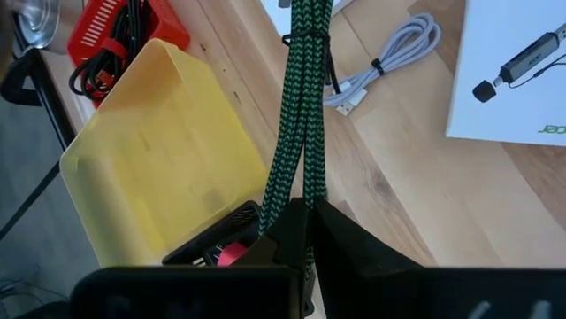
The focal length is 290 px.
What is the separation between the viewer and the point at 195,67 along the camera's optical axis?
1.011ft

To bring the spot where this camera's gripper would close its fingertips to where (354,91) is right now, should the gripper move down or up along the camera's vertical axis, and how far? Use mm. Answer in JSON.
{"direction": "up", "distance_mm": 80}

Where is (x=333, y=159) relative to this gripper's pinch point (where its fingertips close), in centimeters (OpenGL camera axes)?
(3.8, 2.2, -17.0)

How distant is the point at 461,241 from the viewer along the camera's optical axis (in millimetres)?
236

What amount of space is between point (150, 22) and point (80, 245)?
2.292 m

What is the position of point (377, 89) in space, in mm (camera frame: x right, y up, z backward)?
(83, 65, -256)

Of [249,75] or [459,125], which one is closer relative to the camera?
[459,125]

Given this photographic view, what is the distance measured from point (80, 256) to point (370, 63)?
2.546 metres

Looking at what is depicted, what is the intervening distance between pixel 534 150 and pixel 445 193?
0.068 metres

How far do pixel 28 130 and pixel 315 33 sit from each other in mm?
3004

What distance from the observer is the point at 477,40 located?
20.5 centimetres

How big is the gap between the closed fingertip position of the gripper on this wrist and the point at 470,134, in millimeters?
169

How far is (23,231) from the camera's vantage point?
96.88 inches

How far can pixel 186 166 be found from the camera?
370 mm

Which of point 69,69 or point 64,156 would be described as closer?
point 64,156

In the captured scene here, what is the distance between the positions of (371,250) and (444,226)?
8.36 inches

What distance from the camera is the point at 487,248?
22.9 cm

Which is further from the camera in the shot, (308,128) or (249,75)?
(249,75)

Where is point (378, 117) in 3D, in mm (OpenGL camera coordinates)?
(85, 40, -257)

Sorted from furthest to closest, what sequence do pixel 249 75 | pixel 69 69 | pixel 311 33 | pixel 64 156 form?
1. pixel 69 69
2. pixel 64 156
3. pixel 249 75
4. pixel 311 33

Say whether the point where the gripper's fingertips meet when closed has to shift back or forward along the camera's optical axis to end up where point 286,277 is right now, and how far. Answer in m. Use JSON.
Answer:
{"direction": "back", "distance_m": 0.075}

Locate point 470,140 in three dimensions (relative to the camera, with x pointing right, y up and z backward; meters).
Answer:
(0.148, 0.018, -0.227)

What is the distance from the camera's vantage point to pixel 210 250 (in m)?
0.355

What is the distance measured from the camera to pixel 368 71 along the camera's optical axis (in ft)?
0.793

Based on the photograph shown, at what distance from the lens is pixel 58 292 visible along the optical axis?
89.79 inches

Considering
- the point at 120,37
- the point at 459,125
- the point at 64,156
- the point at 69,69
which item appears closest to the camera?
the point at 459,125

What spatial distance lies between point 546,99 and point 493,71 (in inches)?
1.48
